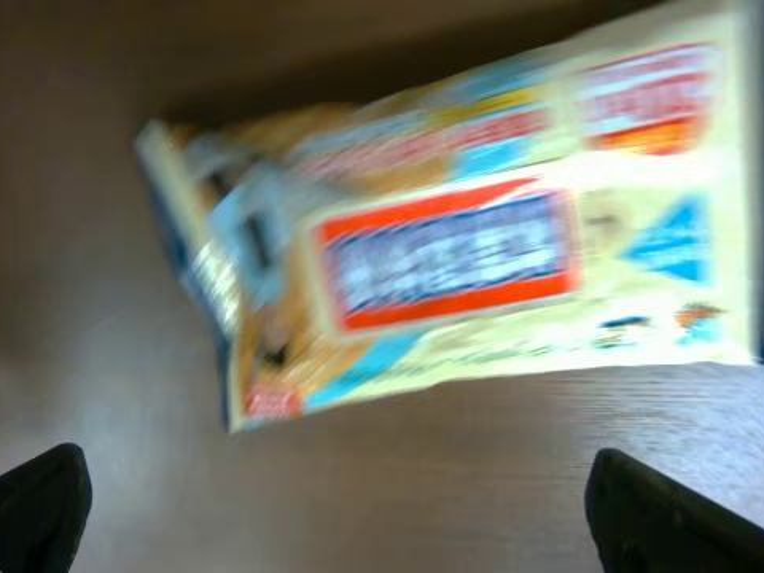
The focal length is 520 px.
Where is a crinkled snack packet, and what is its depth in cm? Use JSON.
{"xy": [511, 222], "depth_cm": 17.4}
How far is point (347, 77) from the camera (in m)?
0.202
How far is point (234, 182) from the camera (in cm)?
19.1
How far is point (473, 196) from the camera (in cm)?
17.2
